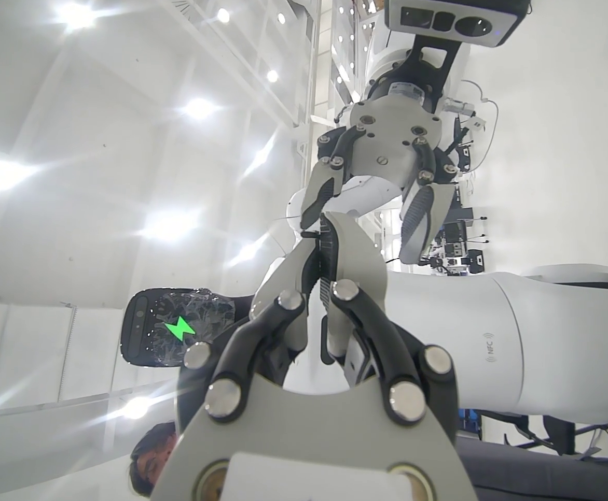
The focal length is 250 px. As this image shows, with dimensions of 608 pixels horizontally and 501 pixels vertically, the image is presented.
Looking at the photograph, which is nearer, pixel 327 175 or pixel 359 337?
pixel 359 337

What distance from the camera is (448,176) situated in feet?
0.506

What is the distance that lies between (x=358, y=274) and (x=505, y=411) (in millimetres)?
435

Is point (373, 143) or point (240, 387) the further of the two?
point (373, 143)

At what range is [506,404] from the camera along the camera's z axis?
336 mm

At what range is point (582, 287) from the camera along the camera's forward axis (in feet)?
1.018

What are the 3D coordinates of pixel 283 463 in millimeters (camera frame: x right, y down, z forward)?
(-4, 43, 51)

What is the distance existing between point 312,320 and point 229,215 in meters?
4.474

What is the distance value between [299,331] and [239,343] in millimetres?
25

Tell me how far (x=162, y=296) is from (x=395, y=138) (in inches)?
20.60

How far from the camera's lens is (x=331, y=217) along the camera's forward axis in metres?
0.114

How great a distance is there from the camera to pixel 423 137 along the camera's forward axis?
0.160 m

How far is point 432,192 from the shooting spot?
0.488 ft

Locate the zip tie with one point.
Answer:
(309, 234)

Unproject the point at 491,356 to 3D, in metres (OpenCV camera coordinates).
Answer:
(0.254, 0.144, 0.326)

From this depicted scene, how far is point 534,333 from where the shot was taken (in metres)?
0.312

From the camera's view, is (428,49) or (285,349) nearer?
(285,349)

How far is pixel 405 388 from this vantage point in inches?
2.34
